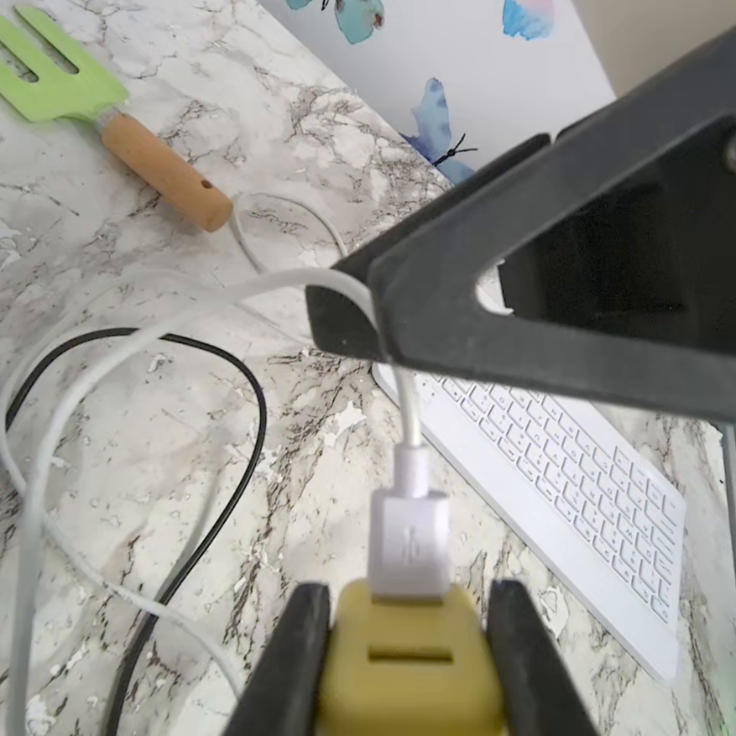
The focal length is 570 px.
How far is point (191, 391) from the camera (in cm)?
27.4
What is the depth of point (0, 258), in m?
0.259
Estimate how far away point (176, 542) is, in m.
0.232
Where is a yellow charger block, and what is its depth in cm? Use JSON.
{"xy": [412, 697], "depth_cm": 6.9}
